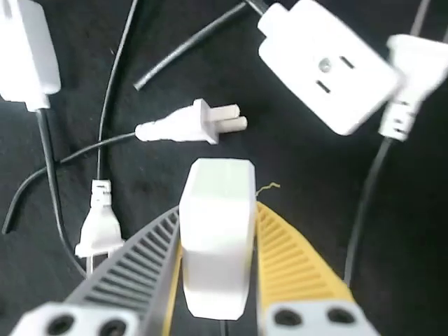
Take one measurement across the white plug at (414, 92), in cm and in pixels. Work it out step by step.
Actual size: about 3.6 cm
Endpoints: (411, 128), (419, 37)
Size in the image = sqrt((419 - 411)^2 + (128 - 37)^2) = 91 px
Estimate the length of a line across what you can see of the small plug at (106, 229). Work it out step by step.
Actual size: about 2.0 cm
Endpoints: (83, 223), (120, 233)
Size in the image = sqrt((120 - 83)^2 + (233 - 223)^2) = 38 px
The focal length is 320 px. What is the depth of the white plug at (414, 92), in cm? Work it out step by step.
Distance from the camera = focal length * actual size / size in the image = 320 * 3.6 / 91 = 12.7 cm
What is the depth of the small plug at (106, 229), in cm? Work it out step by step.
Distance from the camera = focal length * actual size / size in the image = 320 * 2.0 / 38 = 16.8 cm
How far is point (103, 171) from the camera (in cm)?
18.1
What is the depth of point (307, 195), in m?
0.151
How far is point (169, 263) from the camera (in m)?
0.095
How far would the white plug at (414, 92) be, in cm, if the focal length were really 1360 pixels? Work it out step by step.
Distance from the camera = focal length * actual size / size in the image = 1360 * 3.6 / 91 = 53.8 cm
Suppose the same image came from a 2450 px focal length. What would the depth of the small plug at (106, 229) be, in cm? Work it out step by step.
Distance from the camera = focal length * actual size / size in the image = 2450 * 2.0 / 38 = 128.9 cm
